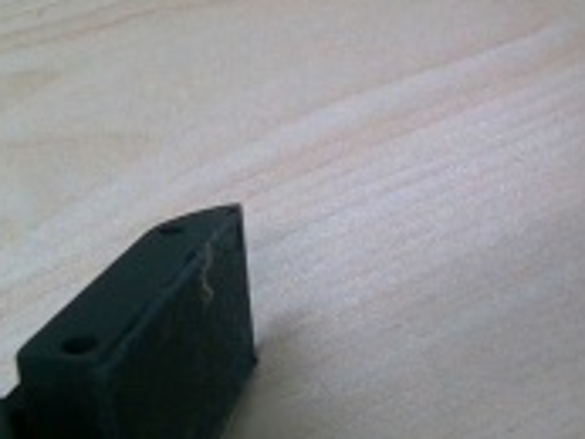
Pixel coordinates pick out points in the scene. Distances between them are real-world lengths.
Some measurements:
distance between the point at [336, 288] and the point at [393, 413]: 2.0 centimeters
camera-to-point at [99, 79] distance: 13.7 centimeters
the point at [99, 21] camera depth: 14.4 centimeters
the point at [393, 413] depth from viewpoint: 9.7 centimeters
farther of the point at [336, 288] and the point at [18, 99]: the point at [18, 99]
